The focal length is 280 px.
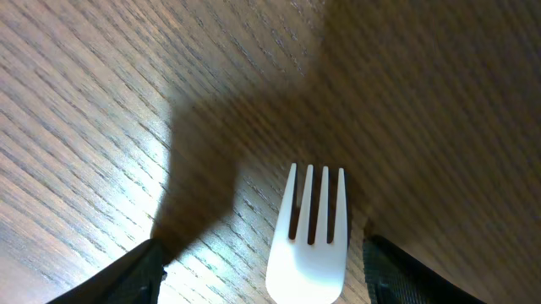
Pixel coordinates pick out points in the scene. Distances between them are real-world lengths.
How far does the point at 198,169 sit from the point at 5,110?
0.205 feet

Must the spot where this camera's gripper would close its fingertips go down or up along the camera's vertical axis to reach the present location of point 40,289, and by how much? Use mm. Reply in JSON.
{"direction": "down", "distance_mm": 20}

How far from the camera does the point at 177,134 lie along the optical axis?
87 millimetres

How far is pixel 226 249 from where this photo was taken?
0.328 ft

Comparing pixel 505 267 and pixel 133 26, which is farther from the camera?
pixel 505 267

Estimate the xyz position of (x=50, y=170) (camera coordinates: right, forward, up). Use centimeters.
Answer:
(-7.5, 9.1, -0.6)

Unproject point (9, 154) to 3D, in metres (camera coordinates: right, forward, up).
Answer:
(-0.087, 0.090, -0.001)

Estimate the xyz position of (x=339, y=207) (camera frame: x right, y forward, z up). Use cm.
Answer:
(2.1, 8.9, -1.8)

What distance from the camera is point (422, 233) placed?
97mm

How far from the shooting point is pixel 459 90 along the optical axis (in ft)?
0.270

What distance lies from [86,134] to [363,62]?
8.9 cm

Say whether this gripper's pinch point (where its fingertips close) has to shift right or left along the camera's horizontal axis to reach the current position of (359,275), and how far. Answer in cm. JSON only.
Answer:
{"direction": "right", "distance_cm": 3.4}

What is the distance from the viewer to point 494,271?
10.2cm

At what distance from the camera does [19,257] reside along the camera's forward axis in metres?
0.102

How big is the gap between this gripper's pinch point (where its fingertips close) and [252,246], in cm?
0.8

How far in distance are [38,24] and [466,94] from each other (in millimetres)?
127

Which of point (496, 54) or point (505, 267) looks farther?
point (505, 267)

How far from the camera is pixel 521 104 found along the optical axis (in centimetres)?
8.4

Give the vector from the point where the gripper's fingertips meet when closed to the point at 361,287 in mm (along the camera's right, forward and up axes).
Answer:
(35, 9, -18)

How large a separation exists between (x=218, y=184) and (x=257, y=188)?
0.043ft

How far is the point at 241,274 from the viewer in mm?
103

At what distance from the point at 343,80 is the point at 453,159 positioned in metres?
0.045

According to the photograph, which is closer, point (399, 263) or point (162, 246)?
point (399, 263)

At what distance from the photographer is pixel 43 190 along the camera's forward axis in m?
0.093

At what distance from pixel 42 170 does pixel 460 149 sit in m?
0.138
